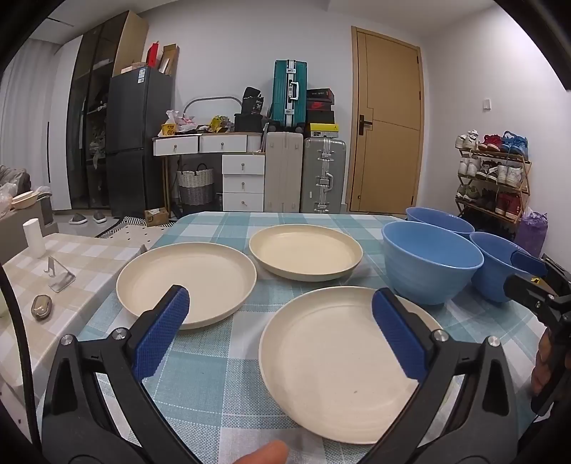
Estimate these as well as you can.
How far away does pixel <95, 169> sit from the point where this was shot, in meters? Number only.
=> 2.00
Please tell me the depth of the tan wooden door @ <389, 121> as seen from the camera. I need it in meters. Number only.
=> 2.40
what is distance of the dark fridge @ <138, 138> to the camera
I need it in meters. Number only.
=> 1.78
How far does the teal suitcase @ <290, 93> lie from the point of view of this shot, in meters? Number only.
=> 1.71
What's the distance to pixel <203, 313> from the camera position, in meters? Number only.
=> 0.27
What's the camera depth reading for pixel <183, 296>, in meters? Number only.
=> 0.10
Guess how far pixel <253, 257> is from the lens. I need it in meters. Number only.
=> 0.44
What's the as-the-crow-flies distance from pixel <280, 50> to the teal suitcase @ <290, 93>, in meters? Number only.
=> 0.93
